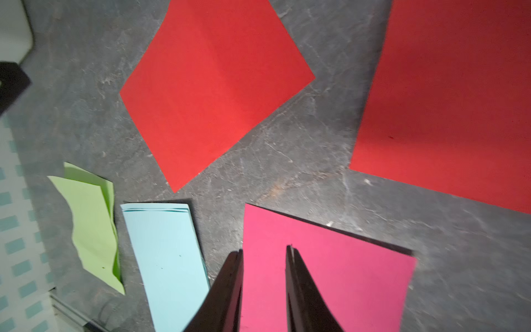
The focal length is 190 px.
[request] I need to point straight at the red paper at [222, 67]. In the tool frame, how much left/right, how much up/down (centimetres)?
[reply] 4.0 cm left and 8.3 cm up.
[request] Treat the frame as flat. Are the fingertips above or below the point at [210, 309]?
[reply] Above.
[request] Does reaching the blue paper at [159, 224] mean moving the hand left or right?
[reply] Left.
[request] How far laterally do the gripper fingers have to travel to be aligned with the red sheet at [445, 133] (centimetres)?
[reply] 12.2 cm right.
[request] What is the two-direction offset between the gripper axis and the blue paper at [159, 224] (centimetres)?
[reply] 14.6 cm left and 10.5 cm down.
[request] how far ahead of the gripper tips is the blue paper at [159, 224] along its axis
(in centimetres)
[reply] 13.4 cm.
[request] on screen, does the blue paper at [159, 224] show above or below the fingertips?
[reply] Above.
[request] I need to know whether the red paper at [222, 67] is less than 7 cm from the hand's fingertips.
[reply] No.
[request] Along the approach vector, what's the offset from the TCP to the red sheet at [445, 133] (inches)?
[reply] 2.2 in.
